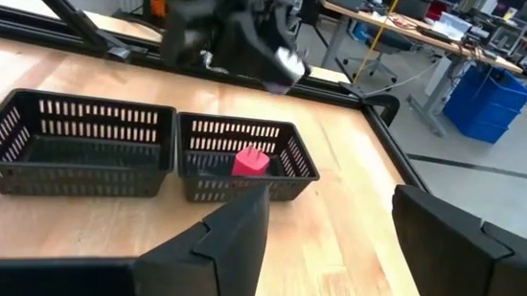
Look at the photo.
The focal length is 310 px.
To be in the horizontal centre of the wrist-camera image, the basket at (80, 146) would need to be nudged to the right.
The correct sideways move for the gripper to avoid the red block at (252, 162) is to the right.
